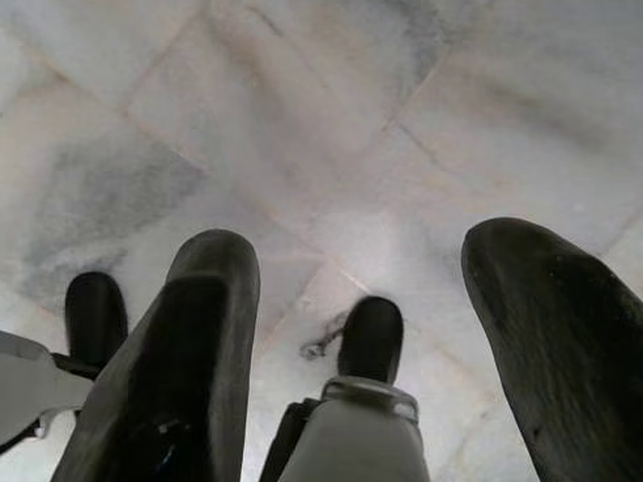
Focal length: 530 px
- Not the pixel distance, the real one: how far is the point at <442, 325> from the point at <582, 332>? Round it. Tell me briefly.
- 61 cm or so.
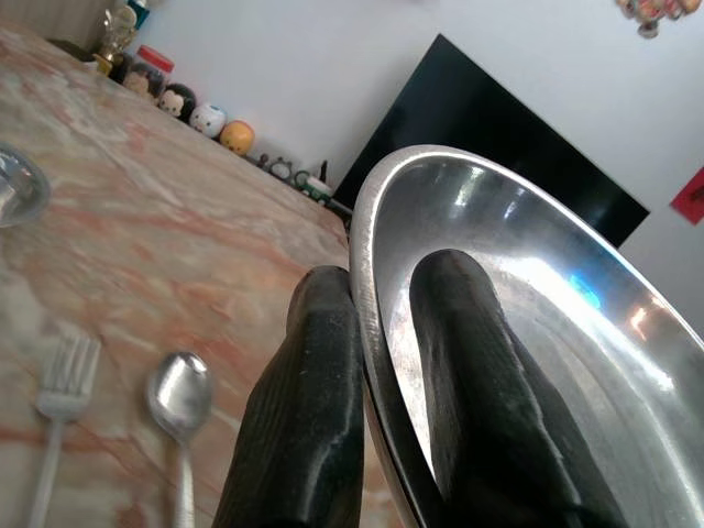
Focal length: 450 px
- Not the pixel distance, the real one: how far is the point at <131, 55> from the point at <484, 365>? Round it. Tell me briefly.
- 164 cm or so.
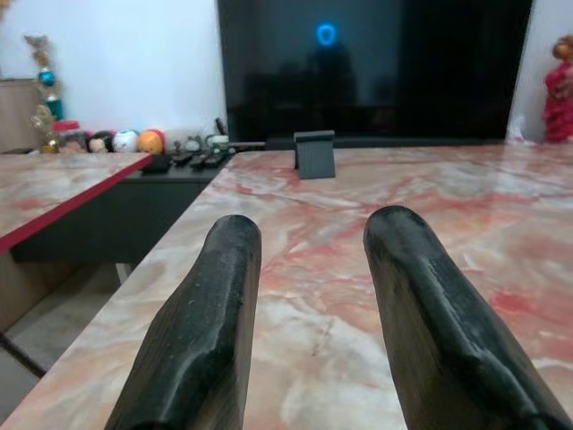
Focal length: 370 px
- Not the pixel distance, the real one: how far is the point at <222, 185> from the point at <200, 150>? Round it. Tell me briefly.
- 97 cm or so.
